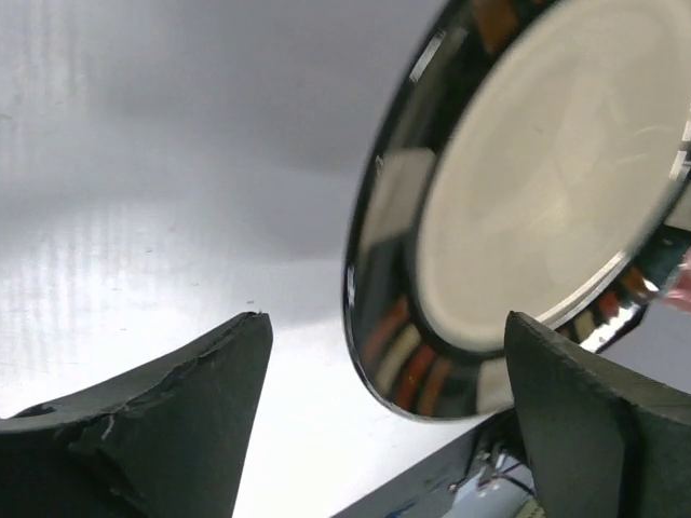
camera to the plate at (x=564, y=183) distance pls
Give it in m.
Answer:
0.197 metres.
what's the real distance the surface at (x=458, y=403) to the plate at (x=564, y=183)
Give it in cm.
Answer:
10.4 centimetres.
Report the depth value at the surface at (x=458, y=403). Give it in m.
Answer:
0.207 metres.
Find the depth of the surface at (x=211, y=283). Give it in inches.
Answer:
8.7 inches.
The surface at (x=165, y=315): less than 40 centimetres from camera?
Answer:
Yes.
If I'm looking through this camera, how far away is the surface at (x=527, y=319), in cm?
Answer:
13.1 centimetres.
